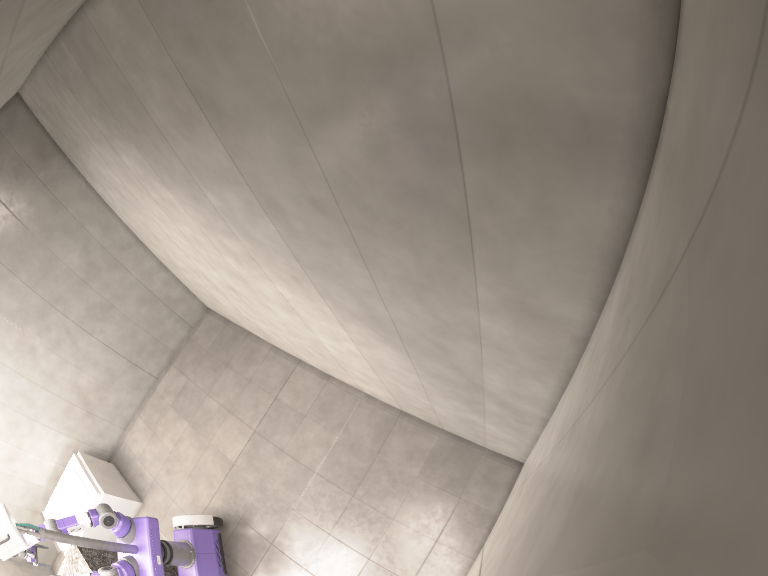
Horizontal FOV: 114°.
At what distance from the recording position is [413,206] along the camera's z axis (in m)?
0.68

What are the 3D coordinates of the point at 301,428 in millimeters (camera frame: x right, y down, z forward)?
(-575, 980, 2542)

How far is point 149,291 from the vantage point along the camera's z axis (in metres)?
2.84

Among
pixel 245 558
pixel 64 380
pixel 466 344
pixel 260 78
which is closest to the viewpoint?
pixel 260 78

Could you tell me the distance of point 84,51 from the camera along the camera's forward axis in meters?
0.74

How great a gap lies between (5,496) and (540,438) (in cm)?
394.8

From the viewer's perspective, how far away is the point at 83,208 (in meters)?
2.15

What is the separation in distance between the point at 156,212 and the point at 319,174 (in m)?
1.38

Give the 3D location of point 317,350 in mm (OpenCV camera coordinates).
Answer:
(-387, 364, 2215)

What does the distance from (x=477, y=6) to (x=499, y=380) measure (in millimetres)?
1047

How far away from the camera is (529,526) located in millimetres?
401

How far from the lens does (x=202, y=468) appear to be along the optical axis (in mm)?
2514

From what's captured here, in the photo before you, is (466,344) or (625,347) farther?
(466,344)

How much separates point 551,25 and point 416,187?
362 millimetres

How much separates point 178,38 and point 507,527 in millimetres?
1285

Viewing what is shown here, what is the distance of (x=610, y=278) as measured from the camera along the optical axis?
21.72 inches

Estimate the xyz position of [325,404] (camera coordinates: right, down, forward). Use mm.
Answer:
(-409, 814, 2607)

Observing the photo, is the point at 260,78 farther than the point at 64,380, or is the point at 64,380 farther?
the point at 64,380

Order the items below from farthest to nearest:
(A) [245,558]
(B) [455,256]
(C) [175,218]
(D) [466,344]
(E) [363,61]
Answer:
(A) [245,558]
(C) [175,218]
(D) [466,344]
(B) [455,256]
(E) [363,61]

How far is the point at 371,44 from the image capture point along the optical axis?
0.43 metres

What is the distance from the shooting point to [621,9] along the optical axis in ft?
0.81

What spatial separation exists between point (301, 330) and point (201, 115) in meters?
1.38

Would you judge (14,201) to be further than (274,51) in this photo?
Yes
